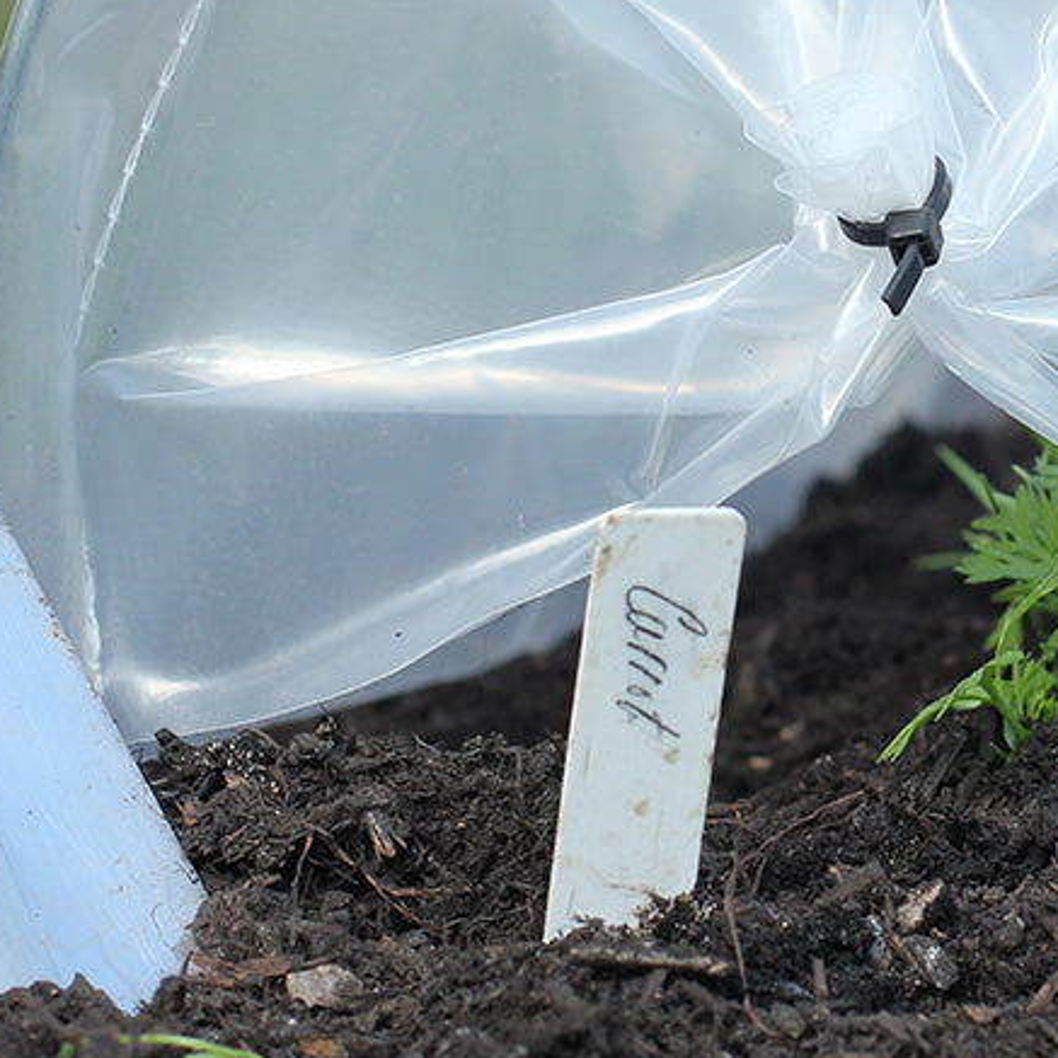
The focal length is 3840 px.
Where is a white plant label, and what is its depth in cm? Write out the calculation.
Position in the image: (645, 713)
Edge pixels: (604, 921), (681, 509)
Apparent size = sqrt((681 - 604)^2 + (921 - 509)^2) = 419 px
True size ≈ 7.6 cm
Depth = focal length * true size / apparent size = 3840 * 7.6 / 419 = 69.7 cm
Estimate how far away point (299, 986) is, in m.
0.706
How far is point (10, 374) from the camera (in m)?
0.790
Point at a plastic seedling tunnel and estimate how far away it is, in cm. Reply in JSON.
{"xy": [1030, 52], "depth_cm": 74.3}
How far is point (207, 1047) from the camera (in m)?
0.679
